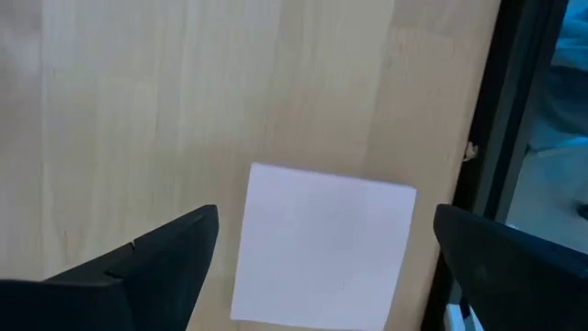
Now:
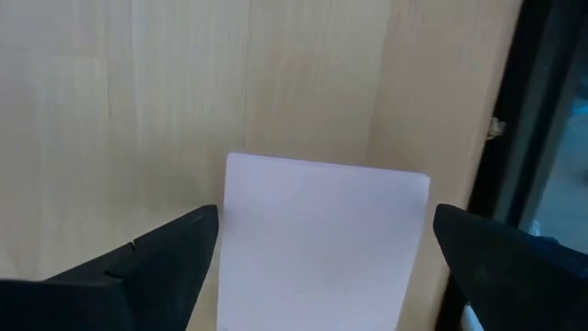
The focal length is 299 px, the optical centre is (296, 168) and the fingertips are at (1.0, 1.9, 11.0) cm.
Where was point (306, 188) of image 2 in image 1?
[314, 195]
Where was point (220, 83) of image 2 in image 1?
[247, 106]
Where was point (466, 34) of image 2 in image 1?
[444, 75]
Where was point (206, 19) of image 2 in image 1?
[239, 58]
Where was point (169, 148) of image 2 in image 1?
[202, 156]
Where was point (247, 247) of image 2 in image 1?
[263, 244]
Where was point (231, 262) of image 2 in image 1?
[247, 258]
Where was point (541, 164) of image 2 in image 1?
[507, 182]
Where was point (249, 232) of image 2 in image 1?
[265, 230]
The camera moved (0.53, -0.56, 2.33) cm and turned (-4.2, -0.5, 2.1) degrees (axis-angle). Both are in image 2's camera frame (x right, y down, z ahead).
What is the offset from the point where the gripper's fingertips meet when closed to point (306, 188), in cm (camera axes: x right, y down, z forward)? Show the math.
Same point in image 1: (314, 195)
Lens distortion: small
With the camera's turn undone = (314, 195) rotated by (4.2, 0.5, -2.1) degrees = (317, 172)
Parallax in y = 172 - 188 = -16 px
Pixels from centre = 172 - 168 = 4 px
Depth = (focal length * move down - pixels from centre * move ahead) / parallax = (299 * (-0.56) - 4 * 2.33) / (-16) = (-167.44 - 9.32) / (-16) = -176.76 / (-16) = 11.0 cm
Right of the camera = (x - centre x) * depth / focal length = (306 - 296) * 11.0 / 299 = 0.4 cm
Down from the camera = (y - centre y) * depth / focal length = (188 - 168) * 11.0 / 299 = 0.7 cm
From the fingertips = (right, down, depth) - fingertips = (0.4, 0.7, 11.0) - (1.0, 1.9, 11.0) = (-0.6, -1.2, 0.0) cm
Would the fingertips close on that exact spot? maybe
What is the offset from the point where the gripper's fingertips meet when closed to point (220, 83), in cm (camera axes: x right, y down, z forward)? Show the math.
Same point in image 1: (247, 106)
Lens distortion: small
With the camera's turn undone = (247, 106) rotated by (4.2, 0.5, -2.1) degrees = (246, 85)
Parallax in x = 246 - 220 = 26 px
Pixels from centre = 246 - 296 = -50 px
Depth = (focal length * move right - pixels from centre * move ahead) / parallax = (299 * 0.53 - (-50) * 2.33) / 26 = (158.47 - (-116.5)) / 26 = 274.97 / 26 = 10.6 cm
Right of the camera = (x - centre x) * depth / focal length = (220 - 296) * 10.6 / 299 = -2.7 cm
Down from the camera = (y - centre y) * depth / focal length = (83 - 168) * 10.6 / 299 = -3.0 cm
From the fingertips = (right, down, depth) - fingertips = (-2.7, -3.0, 10.6) - (1.0, 1.9, 11.0) = (-3.7, -4.9, -0.4) cm
Would the fingertips close on that exact spot? no
